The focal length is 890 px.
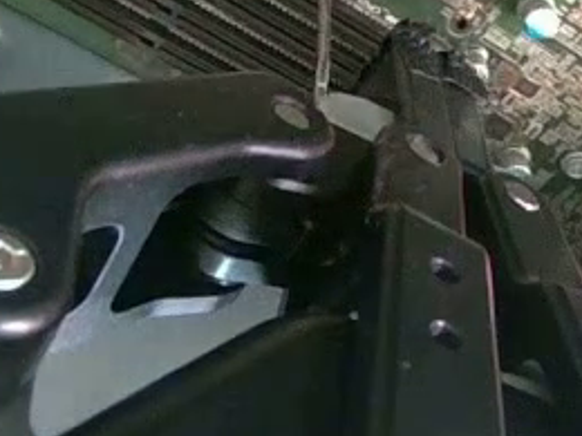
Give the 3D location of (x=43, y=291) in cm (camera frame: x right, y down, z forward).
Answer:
(-1.9, 0.6, 7.1)

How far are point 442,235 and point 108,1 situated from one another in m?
0.141

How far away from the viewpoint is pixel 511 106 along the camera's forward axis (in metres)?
0.221

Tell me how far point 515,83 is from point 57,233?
0.162 m

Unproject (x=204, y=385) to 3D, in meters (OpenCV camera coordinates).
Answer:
(-0.007, 0.014, 0.075)

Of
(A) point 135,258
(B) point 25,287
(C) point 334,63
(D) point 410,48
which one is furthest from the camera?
(C) point 334,63

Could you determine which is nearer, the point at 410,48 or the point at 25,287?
the point at 25,287

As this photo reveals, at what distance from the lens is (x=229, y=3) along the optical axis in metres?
0.210

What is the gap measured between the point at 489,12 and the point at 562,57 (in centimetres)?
2.2

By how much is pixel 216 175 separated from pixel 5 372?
0.036 m

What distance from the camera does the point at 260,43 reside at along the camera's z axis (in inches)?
8.52

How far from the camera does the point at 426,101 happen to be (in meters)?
0.134

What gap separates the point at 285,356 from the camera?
0.269ft

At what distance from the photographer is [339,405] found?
0.257ft

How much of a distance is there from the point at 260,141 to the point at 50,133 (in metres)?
0.025

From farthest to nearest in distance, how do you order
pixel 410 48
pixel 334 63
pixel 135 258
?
pixel 334 63 > pixel 410 48 > pixel 135 258

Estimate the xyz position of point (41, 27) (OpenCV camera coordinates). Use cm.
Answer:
(-6.1, -4.7, 21.9)

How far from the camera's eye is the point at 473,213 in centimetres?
12.1

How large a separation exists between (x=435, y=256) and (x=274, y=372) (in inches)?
0.91

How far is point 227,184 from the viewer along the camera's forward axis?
0.105 meters

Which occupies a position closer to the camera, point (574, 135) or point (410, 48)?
point (410, 48)

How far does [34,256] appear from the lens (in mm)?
74

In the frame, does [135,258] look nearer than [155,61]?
Yes
